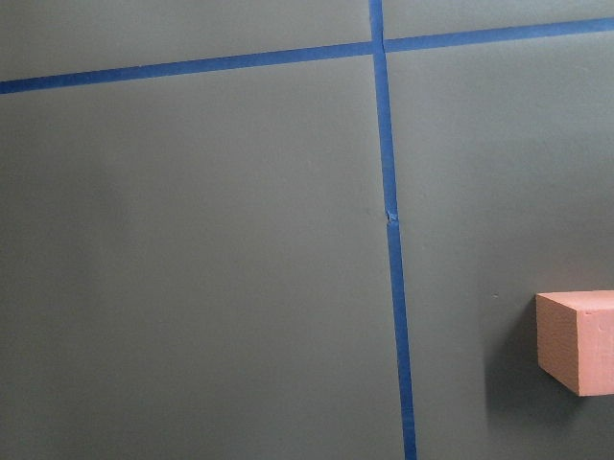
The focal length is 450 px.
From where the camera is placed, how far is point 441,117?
1.145 ft

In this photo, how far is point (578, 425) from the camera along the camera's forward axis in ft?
1.180

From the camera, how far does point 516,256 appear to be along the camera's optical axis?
35.4 centimetres

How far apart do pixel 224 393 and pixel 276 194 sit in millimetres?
170

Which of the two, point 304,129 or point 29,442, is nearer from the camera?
point 304,129

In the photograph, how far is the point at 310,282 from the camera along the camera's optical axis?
14.23 inches

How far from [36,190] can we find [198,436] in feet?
0.799

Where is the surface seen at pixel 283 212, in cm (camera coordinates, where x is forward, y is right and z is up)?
(35.9, -1.9, 1.6)

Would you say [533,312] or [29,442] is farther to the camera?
[29,442]

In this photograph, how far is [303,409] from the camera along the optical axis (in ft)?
1.207

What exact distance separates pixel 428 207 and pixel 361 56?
0.426 ft

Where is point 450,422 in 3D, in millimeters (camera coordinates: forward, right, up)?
(364, 117, -155)

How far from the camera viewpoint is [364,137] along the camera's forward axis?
1.156 ft

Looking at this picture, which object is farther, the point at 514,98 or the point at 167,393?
the point at 167,393

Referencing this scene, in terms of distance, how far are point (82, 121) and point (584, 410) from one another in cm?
46.8

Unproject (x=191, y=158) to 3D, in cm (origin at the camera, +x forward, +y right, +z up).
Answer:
(35.9, -9.3, 6.0)

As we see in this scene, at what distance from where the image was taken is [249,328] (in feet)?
1.199

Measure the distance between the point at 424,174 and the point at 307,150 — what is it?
0.310ft

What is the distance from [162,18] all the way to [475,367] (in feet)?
1.229

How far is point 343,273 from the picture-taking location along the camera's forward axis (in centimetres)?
36.0

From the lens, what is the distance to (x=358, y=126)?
13.86 inches
